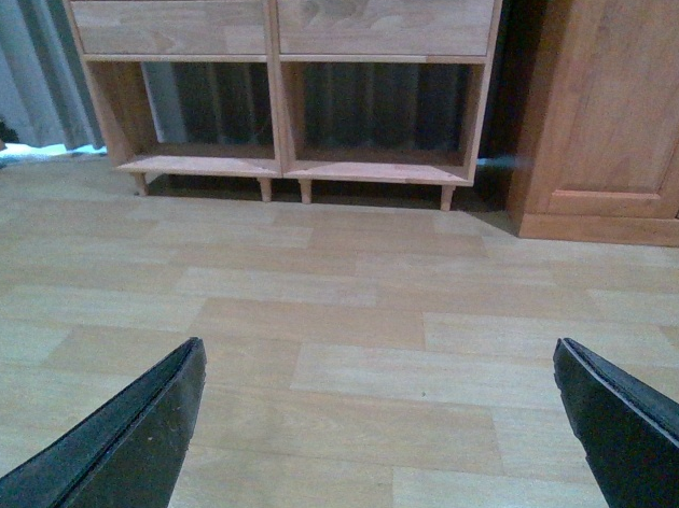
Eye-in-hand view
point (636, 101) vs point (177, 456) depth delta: 94 cm
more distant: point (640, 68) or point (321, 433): point (640, 68)
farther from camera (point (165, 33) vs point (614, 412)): point (165, 33)
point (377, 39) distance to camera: 113 cm
